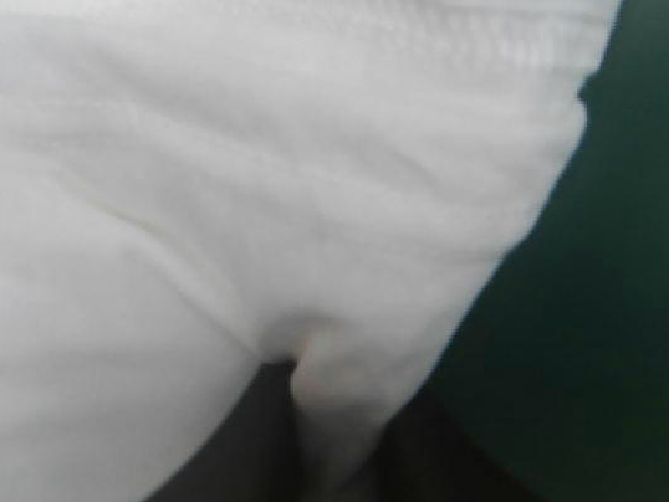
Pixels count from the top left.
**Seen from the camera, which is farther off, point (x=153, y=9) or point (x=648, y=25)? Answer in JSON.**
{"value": "point (x=153, y=9)"}

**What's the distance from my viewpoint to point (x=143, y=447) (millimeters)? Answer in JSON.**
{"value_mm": 122}

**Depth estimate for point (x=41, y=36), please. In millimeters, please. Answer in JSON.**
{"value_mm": 119}

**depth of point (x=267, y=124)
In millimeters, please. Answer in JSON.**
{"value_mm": 106}

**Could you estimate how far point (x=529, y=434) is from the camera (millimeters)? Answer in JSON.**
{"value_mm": 110}

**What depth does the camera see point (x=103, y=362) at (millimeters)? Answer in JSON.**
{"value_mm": 120}

